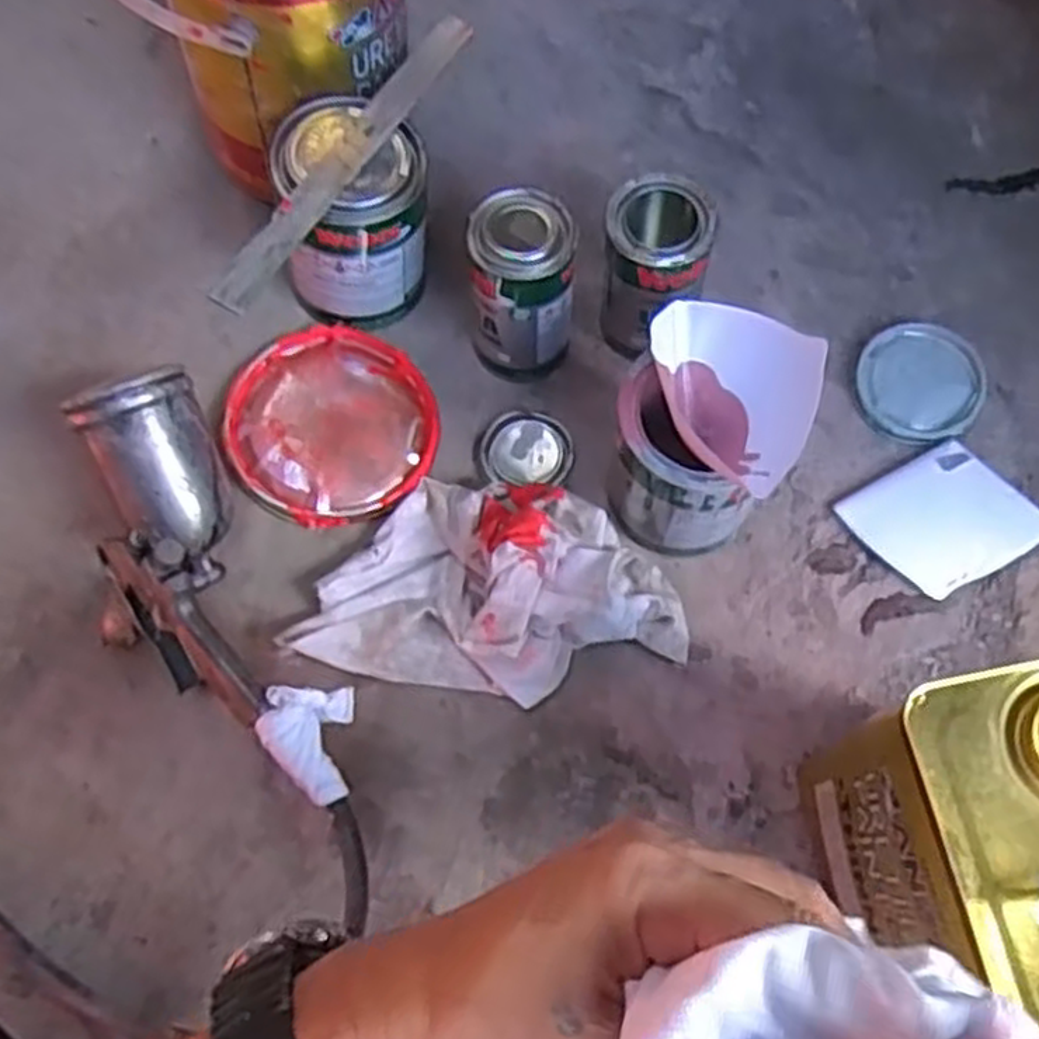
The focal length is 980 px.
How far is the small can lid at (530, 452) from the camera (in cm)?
72.3
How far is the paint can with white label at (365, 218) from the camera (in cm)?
69.9
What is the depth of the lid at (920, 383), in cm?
72.6
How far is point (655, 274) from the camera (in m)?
0.661
